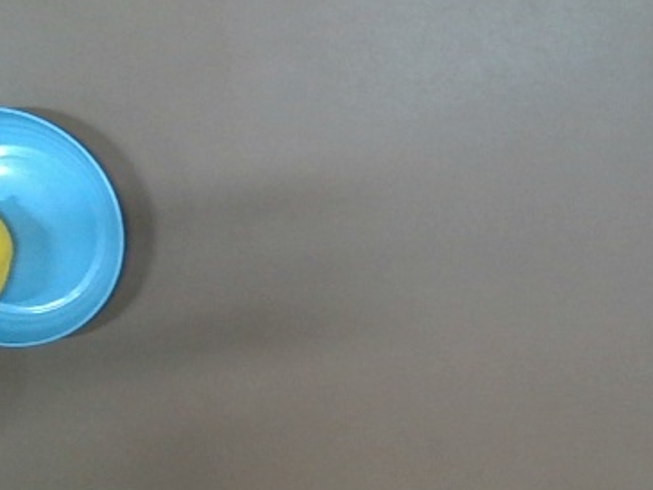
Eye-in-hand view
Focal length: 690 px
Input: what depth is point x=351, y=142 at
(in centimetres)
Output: 57.2 cm
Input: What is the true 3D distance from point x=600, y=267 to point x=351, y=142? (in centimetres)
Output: 23.8 cm
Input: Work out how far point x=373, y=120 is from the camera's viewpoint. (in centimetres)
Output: 56.7 cm
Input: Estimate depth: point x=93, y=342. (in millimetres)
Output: 618 mm
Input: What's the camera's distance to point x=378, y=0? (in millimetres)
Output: 549 mm
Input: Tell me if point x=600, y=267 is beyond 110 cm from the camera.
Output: no
